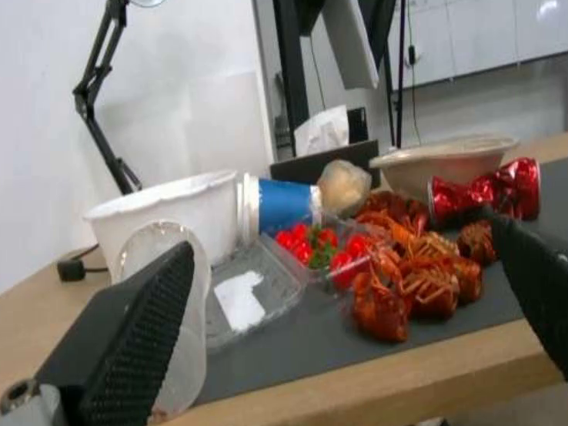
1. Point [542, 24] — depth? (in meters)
2.547 metres
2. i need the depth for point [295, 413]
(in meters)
0.246 metres
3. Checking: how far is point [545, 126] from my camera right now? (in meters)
2.978 metres
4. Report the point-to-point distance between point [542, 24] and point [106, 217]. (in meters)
3.094 metres
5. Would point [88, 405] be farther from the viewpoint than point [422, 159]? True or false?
false
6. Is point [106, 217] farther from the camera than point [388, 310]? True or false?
true
